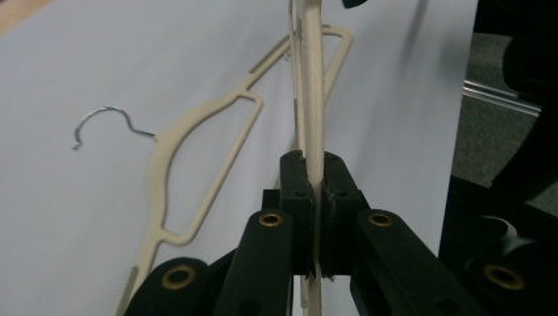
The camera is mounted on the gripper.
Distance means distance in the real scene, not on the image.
How far off is pixel (388, 111) from pixel (428, 62)? Tell me briefly.
=> Estimated: 0.087 metres.
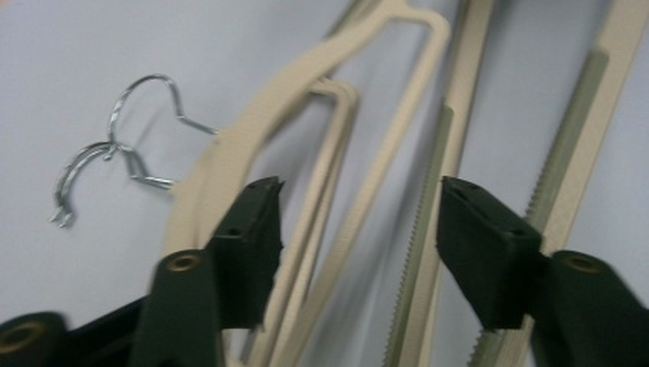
How far off is pixel (185, 68) from pixel (236, 230)? Tell me briefly.
=> Estimated: 0.169 metres.
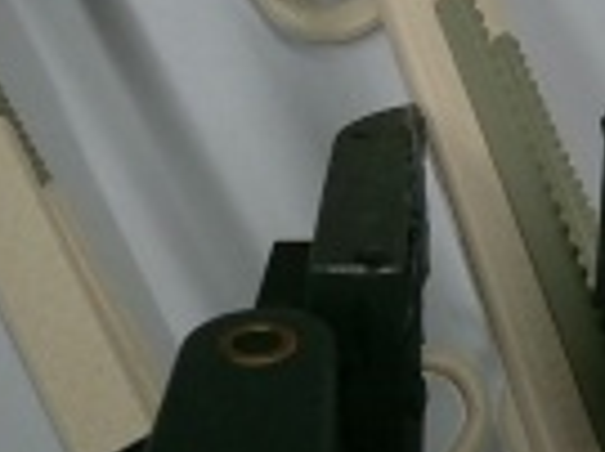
How far off is pixel (463, 333) from pixel (145, 364)? Tell me briefly.
=> Estimated: 0.045 metres.
